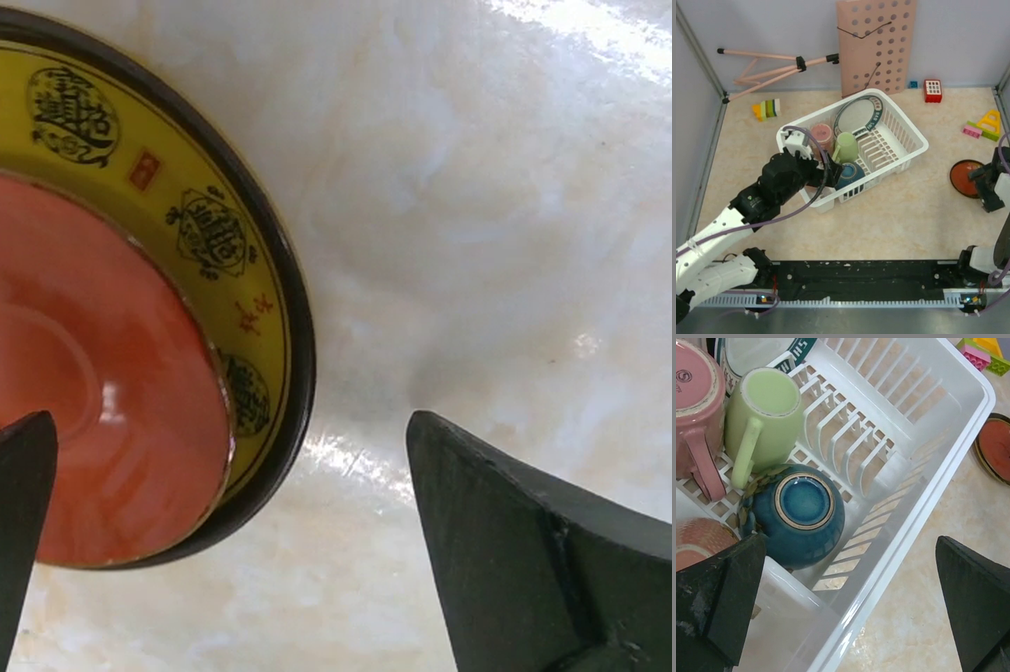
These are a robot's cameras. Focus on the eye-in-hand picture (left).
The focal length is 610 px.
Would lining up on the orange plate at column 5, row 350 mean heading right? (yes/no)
No
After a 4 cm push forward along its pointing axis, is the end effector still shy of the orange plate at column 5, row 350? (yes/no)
No
